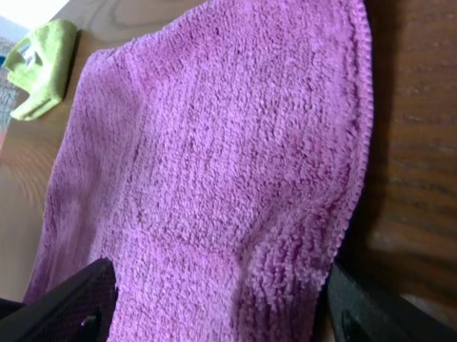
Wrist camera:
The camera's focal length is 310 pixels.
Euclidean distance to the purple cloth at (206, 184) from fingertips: 2.4 inches
